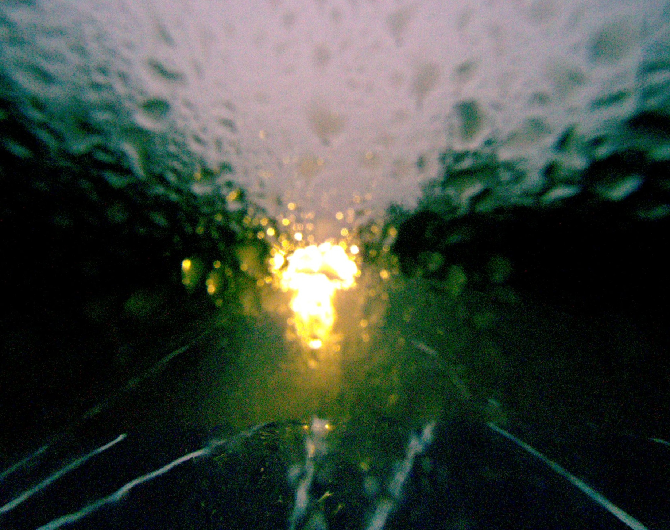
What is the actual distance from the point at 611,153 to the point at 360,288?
10386 mm

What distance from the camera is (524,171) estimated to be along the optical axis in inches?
1260

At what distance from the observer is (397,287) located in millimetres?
15022

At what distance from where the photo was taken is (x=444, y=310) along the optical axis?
908 cm

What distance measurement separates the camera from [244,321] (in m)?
8.19

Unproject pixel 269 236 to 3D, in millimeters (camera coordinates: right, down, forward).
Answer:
(-10132, -4244, 49978)

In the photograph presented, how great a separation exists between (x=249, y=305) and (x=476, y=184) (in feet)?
90.2

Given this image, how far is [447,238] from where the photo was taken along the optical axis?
29.5 meters

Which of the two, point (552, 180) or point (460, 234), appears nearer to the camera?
point (552, 180)

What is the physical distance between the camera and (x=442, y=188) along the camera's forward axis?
1298 inches

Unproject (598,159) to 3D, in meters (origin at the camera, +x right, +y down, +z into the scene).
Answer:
(9.88, -3.96, 12.83)

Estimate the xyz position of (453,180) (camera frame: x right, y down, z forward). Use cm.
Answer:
(1092, -782, 3109)

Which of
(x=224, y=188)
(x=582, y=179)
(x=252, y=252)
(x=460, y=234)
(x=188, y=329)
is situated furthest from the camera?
(x=224, y=188)

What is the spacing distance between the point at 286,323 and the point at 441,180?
30.9 m

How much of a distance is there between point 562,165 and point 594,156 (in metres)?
1.05

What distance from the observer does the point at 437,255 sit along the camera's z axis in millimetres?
28184

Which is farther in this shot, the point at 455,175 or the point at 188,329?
the point at 455,175

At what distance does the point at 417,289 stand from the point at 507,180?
23945 millimetres

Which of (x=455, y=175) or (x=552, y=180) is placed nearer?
(x=552, y=180)

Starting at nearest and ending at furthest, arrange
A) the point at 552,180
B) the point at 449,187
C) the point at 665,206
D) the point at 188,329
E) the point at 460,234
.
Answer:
the point at 188,329, the point at 665,206, the point at 552,180, the point at 460,234, the point at 449,187

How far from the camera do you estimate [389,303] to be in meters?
10.4

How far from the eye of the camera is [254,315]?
888 centimetres

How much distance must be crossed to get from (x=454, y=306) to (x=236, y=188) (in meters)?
58.3
